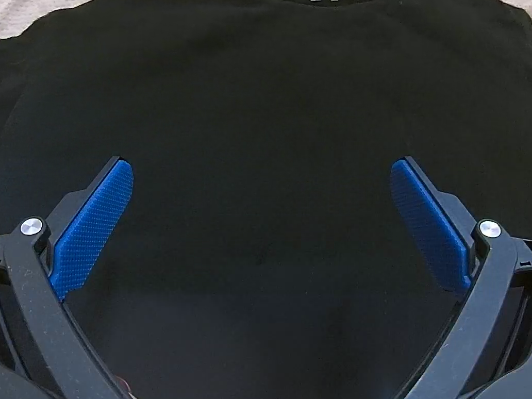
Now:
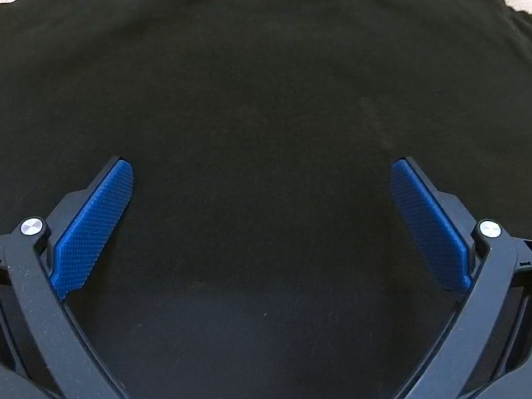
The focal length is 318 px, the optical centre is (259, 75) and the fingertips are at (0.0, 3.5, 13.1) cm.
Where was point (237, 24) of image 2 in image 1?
[293, 45]
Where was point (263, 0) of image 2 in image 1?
[314, 21]
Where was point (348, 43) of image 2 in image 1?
[387, 66]
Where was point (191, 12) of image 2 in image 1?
[248, 28]
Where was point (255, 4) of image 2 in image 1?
[306, 24]
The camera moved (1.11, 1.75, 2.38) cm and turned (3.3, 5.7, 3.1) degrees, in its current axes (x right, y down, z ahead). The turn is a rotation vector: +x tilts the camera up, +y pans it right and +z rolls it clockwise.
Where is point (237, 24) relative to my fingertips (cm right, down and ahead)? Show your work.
Same point in image 1: (293, 45)
Lens distortion: small
Corrected for the turn = (293, 45) rotated by (-3.3, -5.7, -3.1) degrees = (260, 63)
Shift in y = 63 - 24 = 39 px
Pixels from centre = 63 - 75 = -12 px
Depth = (focal length * move down - pixels from centre * move ahead) / shift = (318 * 1.75 - (-12) * 2.38) / 39 = (556.5 - (-28.56)) / 39 = 585.06 / 39 = 15.0 cm
Right of the camera = (x - centre x) * depth / focal length = (237 - 259) * 15.0 / 318 = -1.0 cm
Down from the camera = (y - centre y) * depth / focal length = (24 - 75) * 15.0 / 318 = -2.4 cm
From the fingertips = (right, down, depth) - fingertips = (-1.0, -2.4, 15.0) - (0.0, 3.5, 13.1) = (-1.0, -5.9, 1.9) cm
Between the fingers? no
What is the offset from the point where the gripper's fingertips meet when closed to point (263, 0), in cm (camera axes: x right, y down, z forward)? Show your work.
Same point in image 1: (314, 21)
Lens distortion: small
Corrected for the turn = (314, 21) rotated by (-3.3, -5.7, -3.1) degrees = (279, 38)
Shift in y = 38 - 0 = 38 px
Pixels from centre = 38 - 75 = -37 px
Depth = (focal length * move down - pixels from centre * move ahead) / shift = (318 * 1.75 - (-37) * 2.38) / 38 = (556.5 - (-88.06)) / 38 = 644.56 / 38 = 17.0 cm
Right of the camera = (x - centre x) * depth / focal length = (263 - 259) * 17.0 / 318 = 0.2 cm
Down from the camera = (y - centre y) * depth / focal length = (0 - 75) * 17.0 / 318 = -4.0 cm
From the fingertips = (right, down, depth) - fingertips = (0.2, -4.0, 17.0) - (0.0, 3.5, 13.1) = (0.2, -7.5, 3.9) cm
Between the fingers? no
